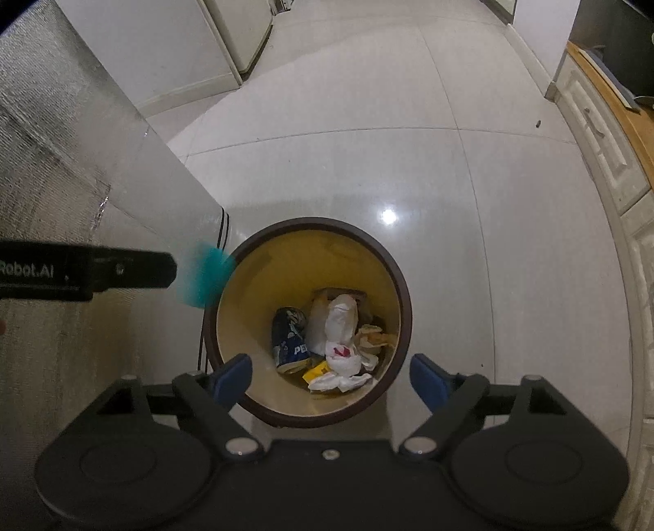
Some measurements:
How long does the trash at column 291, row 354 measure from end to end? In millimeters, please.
108 mm
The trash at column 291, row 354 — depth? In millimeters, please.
472 mm
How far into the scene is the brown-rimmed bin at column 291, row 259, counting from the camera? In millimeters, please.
440 mm
